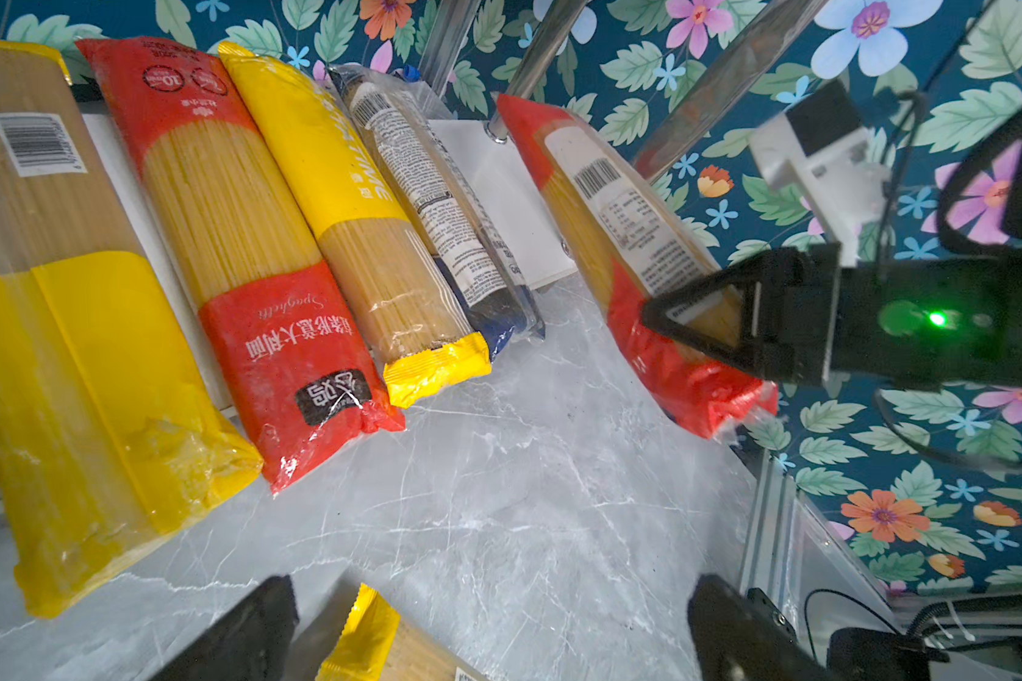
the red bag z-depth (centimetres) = 23.6
